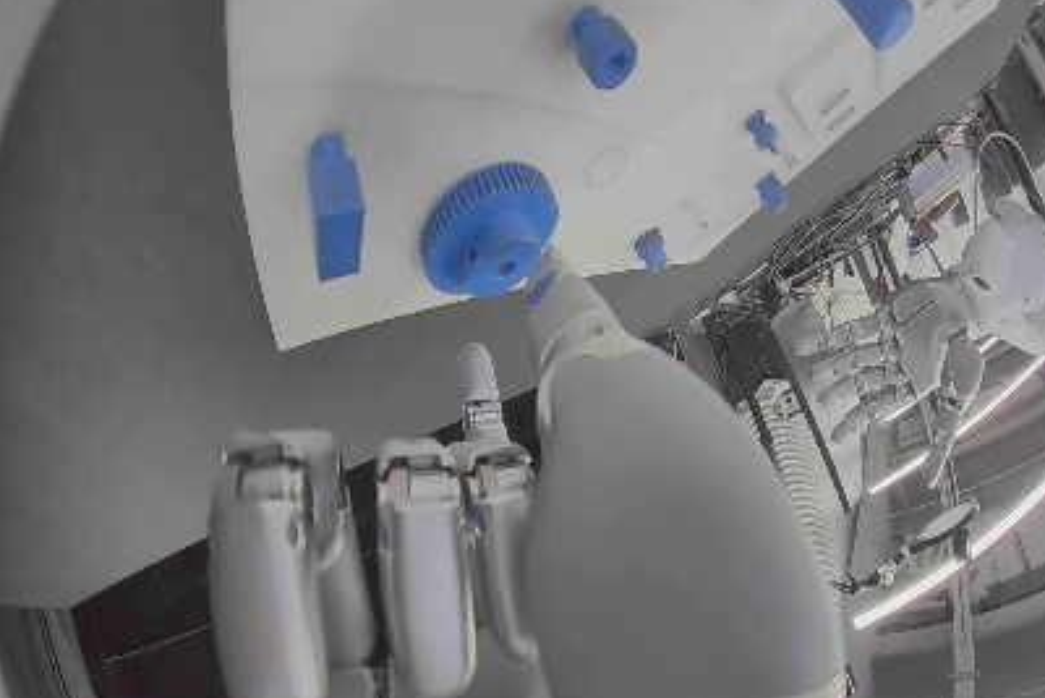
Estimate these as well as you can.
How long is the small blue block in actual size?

1.3 inches

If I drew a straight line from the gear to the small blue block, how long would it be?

2.5 inches

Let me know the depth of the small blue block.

2.7 inches

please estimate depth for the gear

4.9 inches

